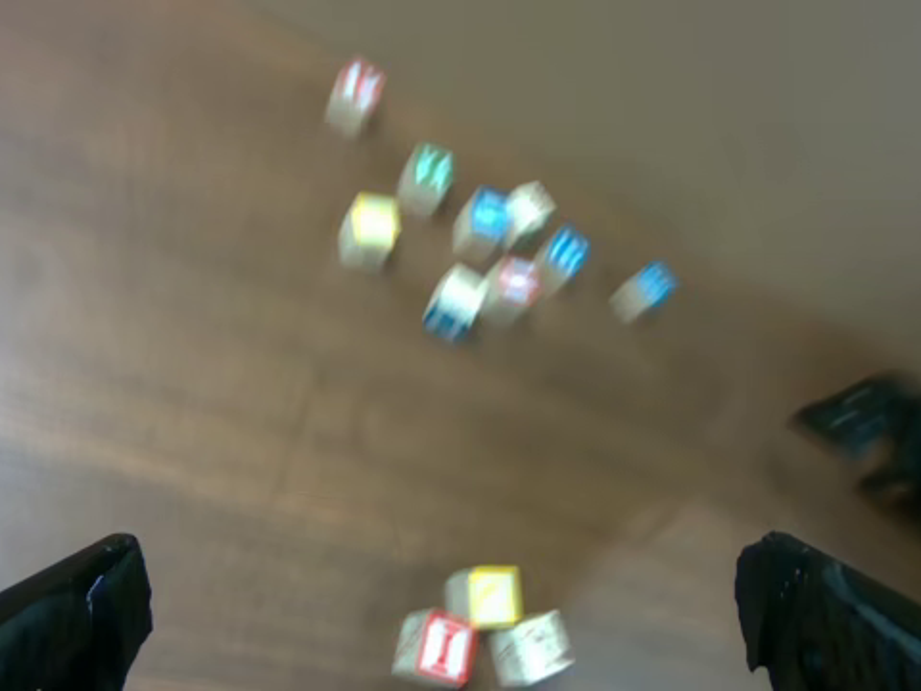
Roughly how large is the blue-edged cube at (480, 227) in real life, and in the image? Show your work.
True span ≈ 5.6 cm
Edge pixels: (466, 256), (498, 193)
Apparent span = √((498 - 466)² + (256 - 193)²) = 71 px
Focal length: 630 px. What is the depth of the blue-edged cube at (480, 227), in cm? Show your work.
Depth = focal length · true span / apparent span = 630 · 5.6 / 71 = 49.7 cm
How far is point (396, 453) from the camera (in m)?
0.393
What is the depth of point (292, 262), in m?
0.420
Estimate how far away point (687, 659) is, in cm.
42.7
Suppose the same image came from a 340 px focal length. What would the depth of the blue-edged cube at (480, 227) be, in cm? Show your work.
Depth = focal length · true span / apparent span = 340 · 5.6 / 71 = 26.8 cm
